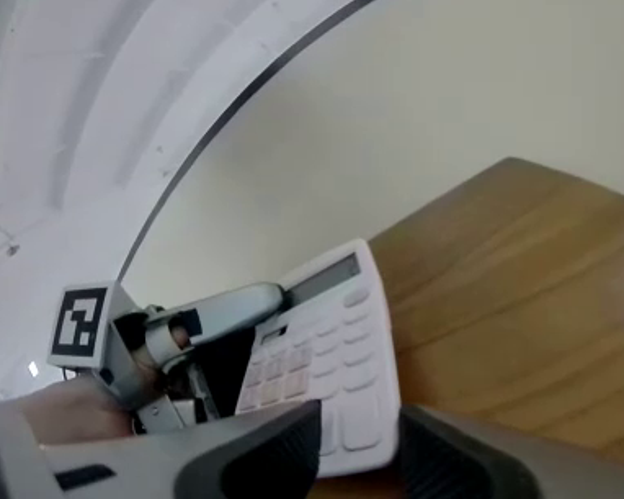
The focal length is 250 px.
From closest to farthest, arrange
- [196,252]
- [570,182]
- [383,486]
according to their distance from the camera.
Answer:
[383,486]
[570,182]
[196,252]

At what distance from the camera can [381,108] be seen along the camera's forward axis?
0.269 m

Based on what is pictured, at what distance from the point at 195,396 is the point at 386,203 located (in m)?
0.292

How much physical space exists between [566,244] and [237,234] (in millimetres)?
393

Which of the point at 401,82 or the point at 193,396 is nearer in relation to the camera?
the point at 193,396

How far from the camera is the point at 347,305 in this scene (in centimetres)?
14.7

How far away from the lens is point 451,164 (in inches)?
10.55

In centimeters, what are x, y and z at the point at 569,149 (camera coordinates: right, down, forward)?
(32.1, -14.4, 20.7)

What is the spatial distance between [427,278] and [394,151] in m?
0.177

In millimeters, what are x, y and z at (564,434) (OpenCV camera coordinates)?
(88, 65, 44)

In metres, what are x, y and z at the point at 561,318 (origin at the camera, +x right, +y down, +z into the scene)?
(0.117, 0.030, 0.078)

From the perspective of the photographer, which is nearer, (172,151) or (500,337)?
(500,337)

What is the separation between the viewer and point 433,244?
213mm

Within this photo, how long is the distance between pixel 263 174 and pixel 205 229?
0.470 feet

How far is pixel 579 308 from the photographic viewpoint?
0.240 feet

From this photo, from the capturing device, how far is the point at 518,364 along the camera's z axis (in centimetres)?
8.0

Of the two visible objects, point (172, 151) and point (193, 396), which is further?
point (172, 151)

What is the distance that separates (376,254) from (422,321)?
142mm

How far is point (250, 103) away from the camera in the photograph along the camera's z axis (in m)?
0.306

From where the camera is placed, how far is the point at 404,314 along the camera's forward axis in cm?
16.7

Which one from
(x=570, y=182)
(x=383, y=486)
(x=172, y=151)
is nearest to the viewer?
(x=383, y=486)

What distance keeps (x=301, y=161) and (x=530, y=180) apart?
263 mm

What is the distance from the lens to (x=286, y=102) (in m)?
0.295
